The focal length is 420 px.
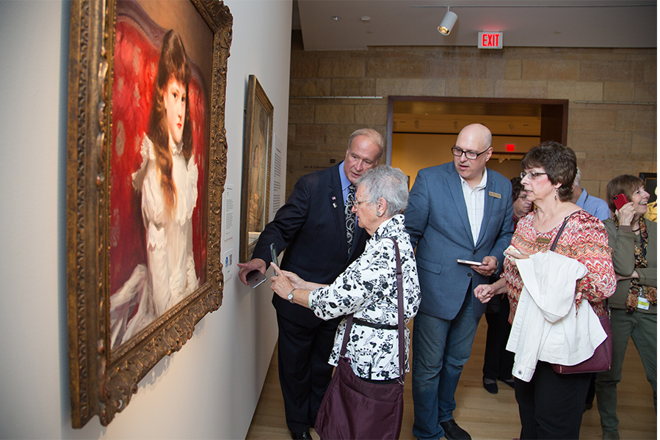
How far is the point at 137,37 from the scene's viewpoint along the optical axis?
1019mm

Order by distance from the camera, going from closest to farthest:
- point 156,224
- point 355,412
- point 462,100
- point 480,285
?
point 156,224
point 355,412
point 480,285
point 462,100

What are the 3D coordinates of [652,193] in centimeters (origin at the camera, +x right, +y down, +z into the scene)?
(526, -43, 678)

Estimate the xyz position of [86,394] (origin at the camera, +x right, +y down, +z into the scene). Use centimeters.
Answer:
(-51, 36, 86)

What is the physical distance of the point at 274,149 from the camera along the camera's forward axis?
368cm

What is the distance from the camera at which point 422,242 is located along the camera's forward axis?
3.01 metres

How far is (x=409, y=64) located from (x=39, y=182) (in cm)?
734

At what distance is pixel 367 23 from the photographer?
6.43 m

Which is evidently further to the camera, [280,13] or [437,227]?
[280,13]

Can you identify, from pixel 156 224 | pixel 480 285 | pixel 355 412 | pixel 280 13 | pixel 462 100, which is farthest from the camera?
pixel 462 100

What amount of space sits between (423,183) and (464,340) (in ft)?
3.93

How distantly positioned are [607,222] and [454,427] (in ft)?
6.22

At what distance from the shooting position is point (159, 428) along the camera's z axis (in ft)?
4.54

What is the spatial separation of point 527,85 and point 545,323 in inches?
249

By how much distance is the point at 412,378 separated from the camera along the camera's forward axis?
3053 millimetres

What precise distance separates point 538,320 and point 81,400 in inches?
80.4

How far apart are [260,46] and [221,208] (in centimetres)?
148

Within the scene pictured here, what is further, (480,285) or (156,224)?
(480,285)

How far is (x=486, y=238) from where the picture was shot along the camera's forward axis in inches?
115

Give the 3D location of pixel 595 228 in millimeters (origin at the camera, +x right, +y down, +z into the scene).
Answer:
(1370, 44, 2141)

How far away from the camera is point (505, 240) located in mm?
3057

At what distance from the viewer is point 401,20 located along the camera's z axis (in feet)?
20.9
